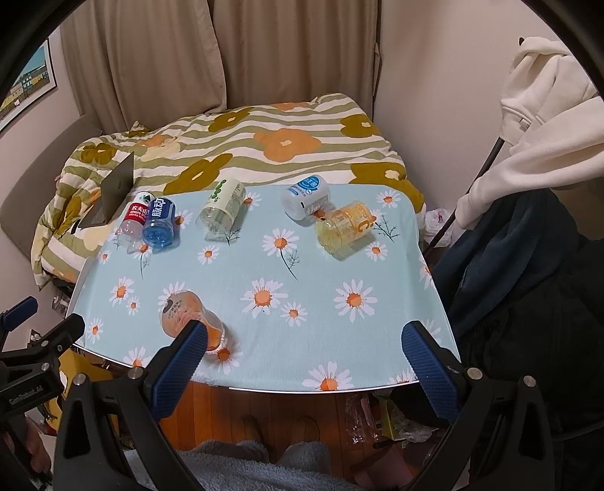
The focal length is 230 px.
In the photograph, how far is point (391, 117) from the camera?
1.07 m

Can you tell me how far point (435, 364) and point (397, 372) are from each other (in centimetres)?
23.0

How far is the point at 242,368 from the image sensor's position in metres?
0.28

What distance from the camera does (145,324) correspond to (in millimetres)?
307

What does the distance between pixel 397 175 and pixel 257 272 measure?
0.49 meters

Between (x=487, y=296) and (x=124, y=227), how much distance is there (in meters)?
0.64

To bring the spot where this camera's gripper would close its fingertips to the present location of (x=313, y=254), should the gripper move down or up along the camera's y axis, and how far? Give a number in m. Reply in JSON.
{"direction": "up", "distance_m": 0.042}

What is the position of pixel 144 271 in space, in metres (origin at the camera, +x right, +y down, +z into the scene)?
(-0.298, 0.027, 0.366)

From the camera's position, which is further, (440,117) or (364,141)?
(364,141)

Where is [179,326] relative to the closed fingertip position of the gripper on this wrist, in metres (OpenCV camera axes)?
(-0.139, 0.041, 0.098)

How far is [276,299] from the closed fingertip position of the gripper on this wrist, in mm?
211

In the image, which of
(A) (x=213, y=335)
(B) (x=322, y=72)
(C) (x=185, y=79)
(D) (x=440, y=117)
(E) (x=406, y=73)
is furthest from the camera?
(B) (x=322, y=72)

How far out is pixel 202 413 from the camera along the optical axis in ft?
2.65

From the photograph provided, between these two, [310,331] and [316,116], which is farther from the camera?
[316,116]

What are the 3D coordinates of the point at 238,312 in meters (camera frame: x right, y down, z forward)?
(-0.093, 0.080, 0.325)

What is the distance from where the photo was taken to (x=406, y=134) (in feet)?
3.13

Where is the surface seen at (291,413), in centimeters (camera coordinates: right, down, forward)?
(-4.6, 66.3, 82.7)

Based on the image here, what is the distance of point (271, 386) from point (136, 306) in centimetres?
27.3

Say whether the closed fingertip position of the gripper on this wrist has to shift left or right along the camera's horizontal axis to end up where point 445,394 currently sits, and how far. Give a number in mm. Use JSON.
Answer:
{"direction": "right", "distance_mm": 53}

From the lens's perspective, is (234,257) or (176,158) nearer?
(234,257)

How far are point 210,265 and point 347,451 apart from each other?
944 mm

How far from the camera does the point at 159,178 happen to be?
0.86 meters

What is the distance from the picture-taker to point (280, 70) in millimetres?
1124

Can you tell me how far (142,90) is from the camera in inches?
39.79

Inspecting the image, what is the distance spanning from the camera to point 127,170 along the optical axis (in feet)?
2.52

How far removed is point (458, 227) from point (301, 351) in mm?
726

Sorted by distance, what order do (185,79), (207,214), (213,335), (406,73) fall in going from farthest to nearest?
(185,79) → (406,73) → (207,214) → (213,335)
